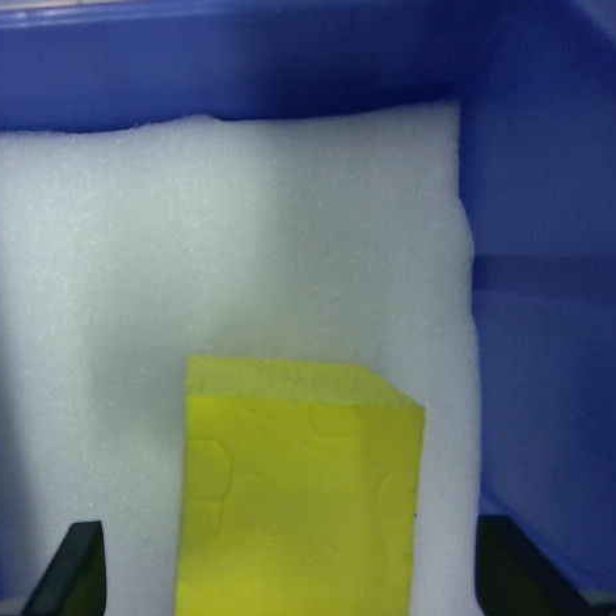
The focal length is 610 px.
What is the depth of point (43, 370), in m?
0.199
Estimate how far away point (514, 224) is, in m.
0.179
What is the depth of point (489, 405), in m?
0.203
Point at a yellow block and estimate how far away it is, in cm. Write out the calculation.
Position in the image: (303, 451)
Endpoints: (184, 492), (413, 504)
Span in pixels = sqrt((413 - 184)^2 + (504 - 492)^2) = 229 px
Real span: about 5.5 cm
Depth = focal length * real span / span in pixels = 610 * 5.5 / 229 = 14.7 cm
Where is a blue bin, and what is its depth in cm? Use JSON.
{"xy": [551, 77], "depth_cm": 15.5}
